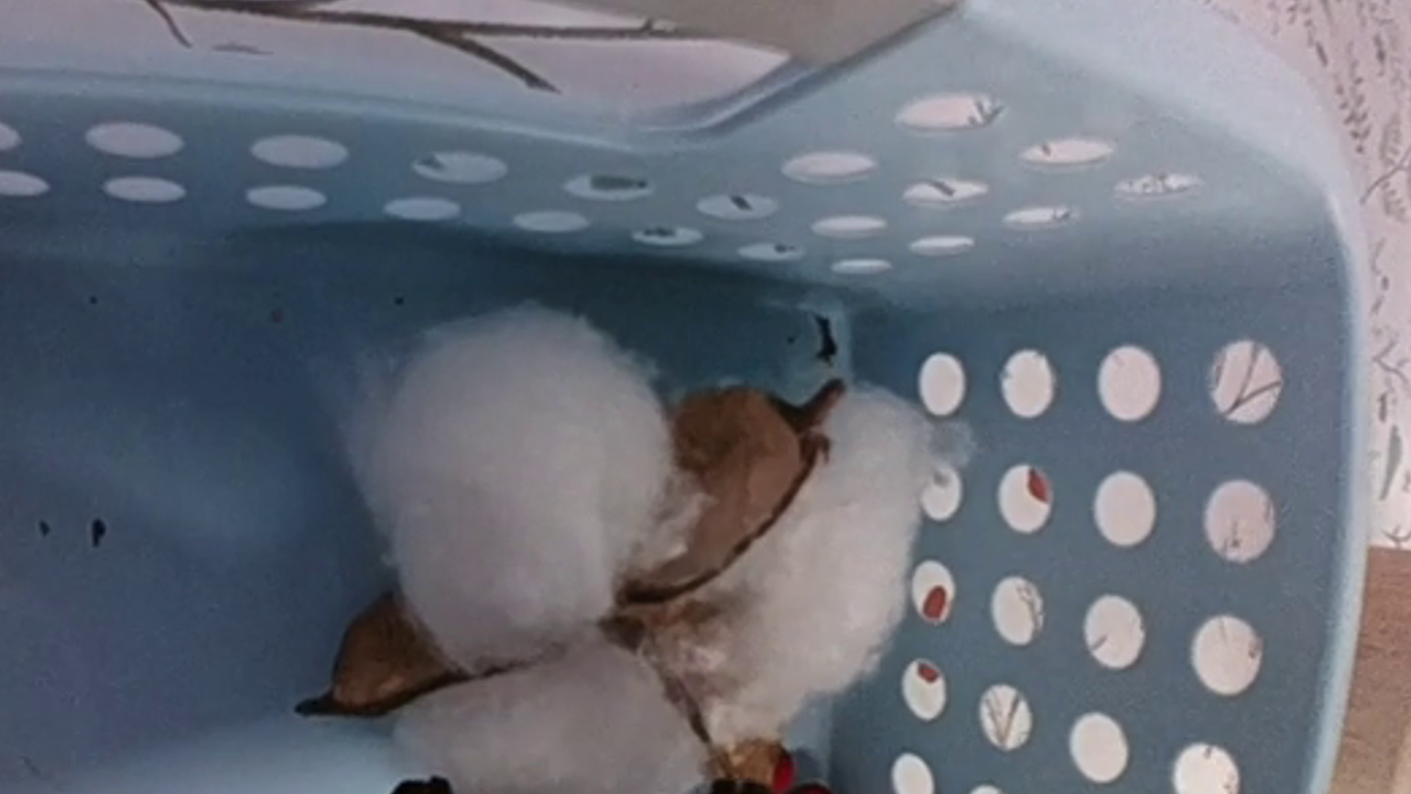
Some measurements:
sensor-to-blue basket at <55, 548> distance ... 9.8 centimetres.
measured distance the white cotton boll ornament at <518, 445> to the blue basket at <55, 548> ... 6.0 centimetres.
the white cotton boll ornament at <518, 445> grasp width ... 3.2 centimetres.
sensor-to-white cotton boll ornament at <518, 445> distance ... 9.1 centimetres.
